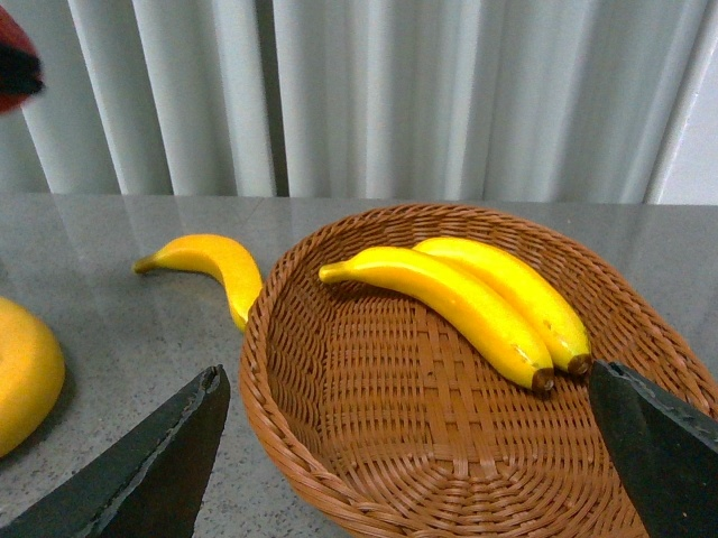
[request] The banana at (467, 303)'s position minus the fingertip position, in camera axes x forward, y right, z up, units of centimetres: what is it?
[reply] (22.9, 7.1, 0.1)
